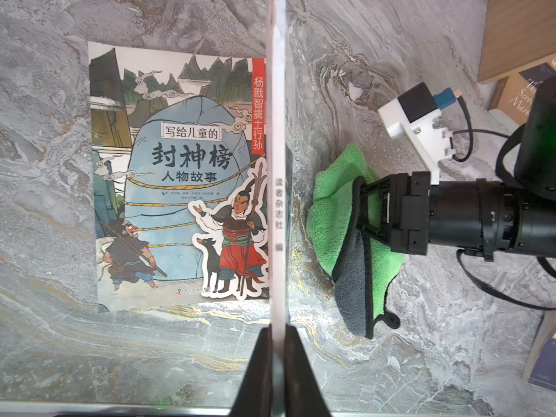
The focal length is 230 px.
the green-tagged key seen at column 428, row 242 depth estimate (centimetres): Not visible
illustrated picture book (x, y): column 179, row 173
